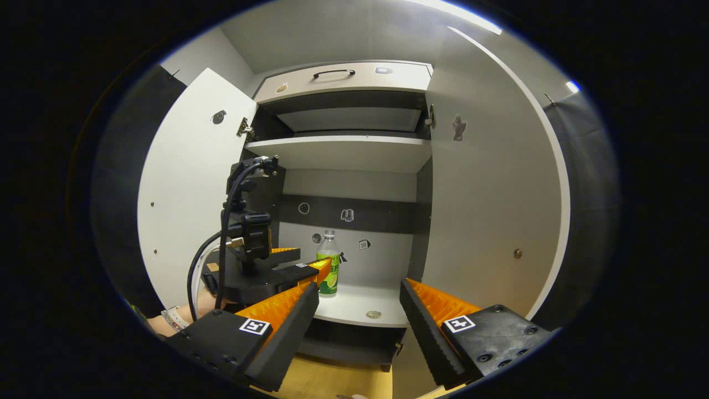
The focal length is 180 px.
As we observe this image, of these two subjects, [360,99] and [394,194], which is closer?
[360,99]

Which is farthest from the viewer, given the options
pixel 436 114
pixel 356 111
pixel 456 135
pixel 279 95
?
pixel 356 111

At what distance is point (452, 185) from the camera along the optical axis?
0.360ft

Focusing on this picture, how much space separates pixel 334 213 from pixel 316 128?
0.19 metres

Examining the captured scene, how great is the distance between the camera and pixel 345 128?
310 millimetres

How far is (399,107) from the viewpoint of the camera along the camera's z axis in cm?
20.5

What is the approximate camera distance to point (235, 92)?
142mm

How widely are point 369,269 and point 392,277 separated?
4.2 centimetres

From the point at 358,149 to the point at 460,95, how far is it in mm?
135

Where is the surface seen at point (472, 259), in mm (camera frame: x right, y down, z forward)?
(60, 32, 73)

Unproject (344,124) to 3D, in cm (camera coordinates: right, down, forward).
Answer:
(-2.0, -16.2, 28.8)

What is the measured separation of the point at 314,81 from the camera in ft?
0.59

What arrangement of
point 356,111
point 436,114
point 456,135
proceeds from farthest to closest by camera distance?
point 356,111 → point 436,114 → point 456,135

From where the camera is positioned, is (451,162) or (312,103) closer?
(451,162)

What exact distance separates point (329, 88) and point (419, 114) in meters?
0.14

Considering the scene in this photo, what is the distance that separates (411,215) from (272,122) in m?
0.29

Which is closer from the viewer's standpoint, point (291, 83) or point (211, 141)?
point (211, 141)

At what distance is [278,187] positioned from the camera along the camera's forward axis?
0.30 metres

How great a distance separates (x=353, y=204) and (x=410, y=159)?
122mm

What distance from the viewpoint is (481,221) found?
0.07 meters

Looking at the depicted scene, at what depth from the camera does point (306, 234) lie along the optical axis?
0.29 metres

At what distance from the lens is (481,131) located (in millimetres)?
65

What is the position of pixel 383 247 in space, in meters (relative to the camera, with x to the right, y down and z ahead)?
(0.045, 0.081, 0.275)
